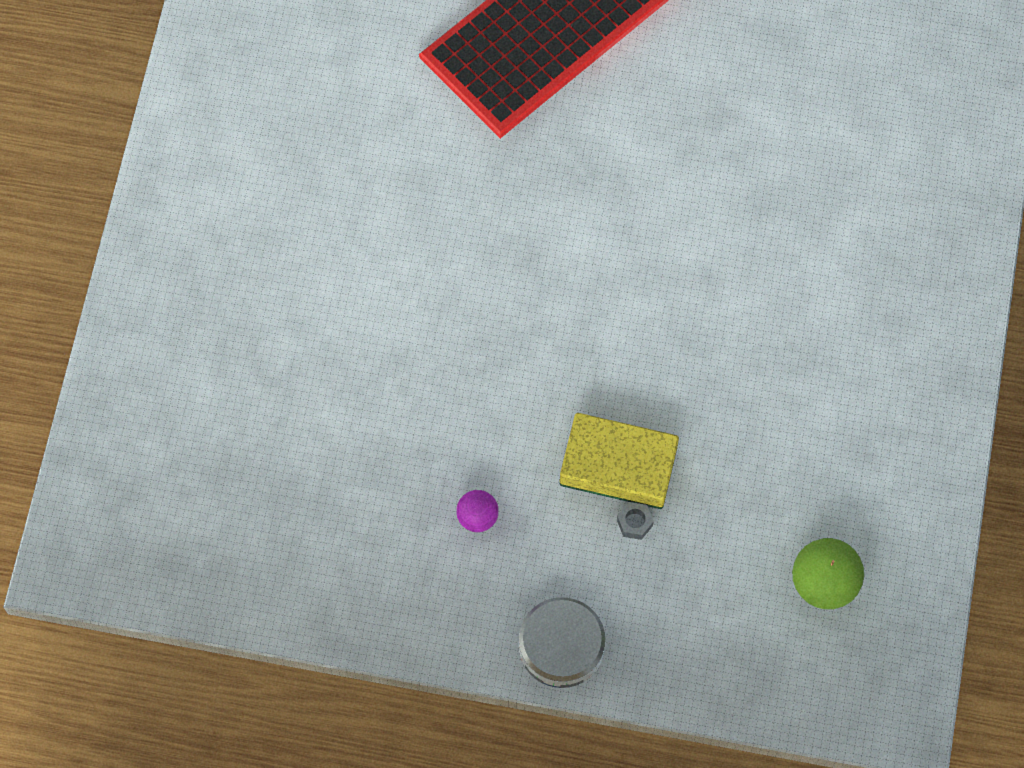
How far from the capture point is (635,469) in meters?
2.648

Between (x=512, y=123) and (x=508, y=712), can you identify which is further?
(x=508, y=712)

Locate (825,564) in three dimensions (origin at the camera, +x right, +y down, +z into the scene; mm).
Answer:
(307, 177, 2581)

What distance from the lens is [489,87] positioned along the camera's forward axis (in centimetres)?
281.9

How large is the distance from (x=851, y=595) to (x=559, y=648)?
0.291 m

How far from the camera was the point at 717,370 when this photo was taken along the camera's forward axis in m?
2.722

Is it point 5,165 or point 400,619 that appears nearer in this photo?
point 400,619

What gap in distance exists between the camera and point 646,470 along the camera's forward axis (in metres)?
2.647

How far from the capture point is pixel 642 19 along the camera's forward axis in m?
2.854

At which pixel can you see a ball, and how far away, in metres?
[477, 511], 2.625 metres

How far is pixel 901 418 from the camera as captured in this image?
2.704 m

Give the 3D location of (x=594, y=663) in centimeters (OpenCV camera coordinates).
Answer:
(8.1, 27.3, 257.9)

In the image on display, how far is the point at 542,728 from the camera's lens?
3.508 metres

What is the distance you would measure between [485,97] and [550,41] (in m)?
0.097

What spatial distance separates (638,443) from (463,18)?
1.724 ft

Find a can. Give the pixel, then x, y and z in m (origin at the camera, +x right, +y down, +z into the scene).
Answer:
(561, 642), at (0.048, 0.253, 2.585)

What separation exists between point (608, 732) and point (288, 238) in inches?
40.29

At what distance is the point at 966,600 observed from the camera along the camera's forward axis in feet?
8.649

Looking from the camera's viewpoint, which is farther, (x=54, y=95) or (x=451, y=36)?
(x=54, y=95)
